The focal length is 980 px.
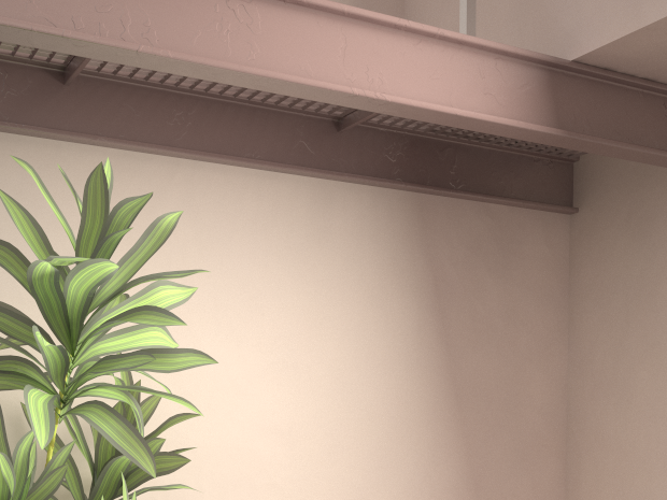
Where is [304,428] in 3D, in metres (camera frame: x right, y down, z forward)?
(-0.09, 0.56, 3.10)

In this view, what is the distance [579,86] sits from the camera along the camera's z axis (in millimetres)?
2898

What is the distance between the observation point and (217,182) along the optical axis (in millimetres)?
3089

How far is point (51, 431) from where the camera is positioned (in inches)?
76.3

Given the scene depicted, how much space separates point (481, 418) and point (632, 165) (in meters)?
1.01

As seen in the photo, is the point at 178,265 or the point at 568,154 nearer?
the point at 178,265

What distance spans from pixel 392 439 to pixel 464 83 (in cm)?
119

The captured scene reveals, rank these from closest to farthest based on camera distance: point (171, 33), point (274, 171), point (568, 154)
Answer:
point (171, 33) < point (274, 171) < point (568, 154)

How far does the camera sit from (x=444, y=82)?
2.67 m

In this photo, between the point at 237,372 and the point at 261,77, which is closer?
the point at 261,77

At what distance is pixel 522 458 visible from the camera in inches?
138

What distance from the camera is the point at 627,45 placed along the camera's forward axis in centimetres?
275

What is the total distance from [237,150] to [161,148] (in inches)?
10.0

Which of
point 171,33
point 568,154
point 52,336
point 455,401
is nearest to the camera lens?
point 171,33

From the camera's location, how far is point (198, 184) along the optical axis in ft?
10.0

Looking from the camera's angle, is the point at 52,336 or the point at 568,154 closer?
the point at 52,336

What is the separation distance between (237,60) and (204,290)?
85cm

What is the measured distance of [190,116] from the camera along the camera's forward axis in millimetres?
3063

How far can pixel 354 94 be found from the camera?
249 cm

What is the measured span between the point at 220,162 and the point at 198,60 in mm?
810

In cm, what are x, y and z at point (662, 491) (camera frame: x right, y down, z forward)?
(111, 80, 320)

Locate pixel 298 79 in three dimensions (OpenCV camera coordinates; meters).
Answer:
(-0.08, -0.38, 2.42)

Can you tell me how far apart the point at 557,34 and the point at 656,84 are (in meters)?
0.34
